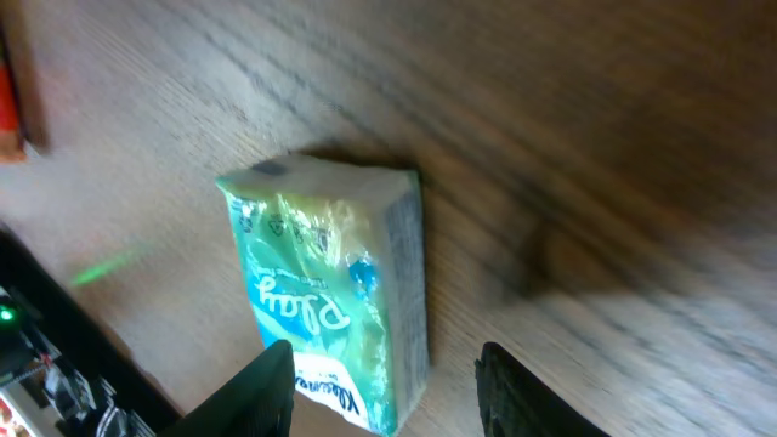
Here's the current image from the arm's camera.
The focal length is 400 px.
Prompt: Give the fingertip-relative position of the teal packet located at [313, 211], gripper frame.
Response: Left by 16 mm, then up by 35 mm, then forward by 10 mm

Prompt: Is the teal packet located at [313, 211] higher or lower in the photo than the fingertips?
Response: Higher

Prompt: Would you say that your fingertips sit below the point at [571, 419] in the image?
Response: No

